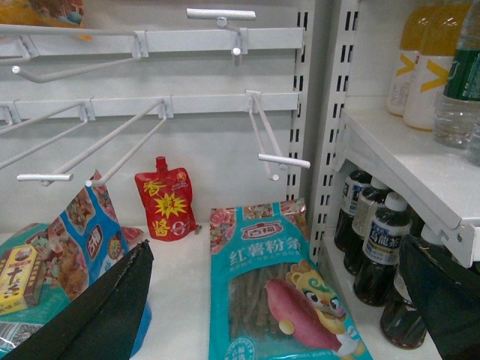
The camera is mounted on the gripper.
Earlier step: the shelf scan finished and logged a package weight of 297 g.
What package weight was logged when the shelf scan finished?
297 g
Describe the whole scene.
The photo shows white store-style shelving with metal hooks on the back panel and packaged goods standing below them. A red pouch and colourful food bags are on the left and in the middle, while bottles fill the shelves on the right. Dark gripper fingers reach in from both lower sides.
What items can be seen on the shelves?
Packaged food bags, a red spouted pouch, dark bottles with black caps, orange drink bottles, clear bottles
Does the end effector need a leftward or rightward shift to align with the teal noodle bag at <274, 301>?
right
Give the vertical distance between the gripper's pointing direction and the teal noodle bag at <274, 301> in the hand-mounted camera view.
down: 0.277 metres
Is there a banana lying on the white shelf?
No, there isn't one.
